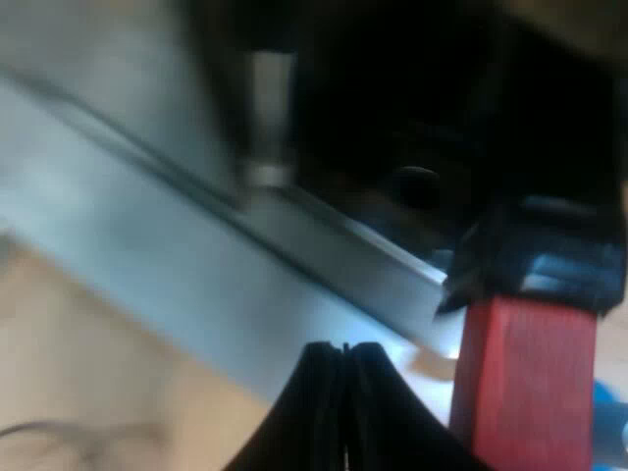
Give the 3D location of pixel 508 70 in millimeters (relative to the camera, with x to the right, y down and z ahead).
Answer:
(84, -81, 270)

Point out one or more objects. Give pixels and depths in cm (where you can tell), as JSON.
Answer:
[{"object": "dark handle", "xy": [549, 255]}, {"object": "espresso machine", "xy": [177, 255], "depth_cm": 24.7}]

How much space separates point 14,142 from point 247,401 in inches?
6.11

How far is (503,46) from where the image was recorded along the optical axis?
27.3 cm

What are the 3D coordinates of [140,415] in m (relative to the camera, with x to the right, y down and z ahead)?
(-0.084, 0.077, 0.280)

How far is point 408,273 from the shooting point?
0.246 metres

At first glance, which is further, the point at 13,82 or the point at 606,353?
the point at 606,353

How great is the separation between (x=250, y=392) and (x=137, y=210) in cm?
9.0

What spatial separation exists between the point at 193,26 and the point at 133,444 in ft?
0.633

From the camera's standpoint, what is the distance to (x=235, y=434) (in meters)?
0.280

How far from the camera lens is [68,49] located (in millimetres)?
267

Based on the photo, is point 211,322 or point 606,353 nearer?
point 211,322

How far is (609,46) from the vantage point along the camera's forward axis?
0.277 meters

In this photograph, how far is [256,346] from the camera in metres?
0.240

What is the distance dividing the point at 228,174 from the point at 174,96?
0.142 ft

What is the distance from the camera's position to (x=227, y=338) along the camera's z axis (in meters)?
0.240

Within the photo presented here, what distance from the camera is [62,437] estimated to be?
0.901 ft
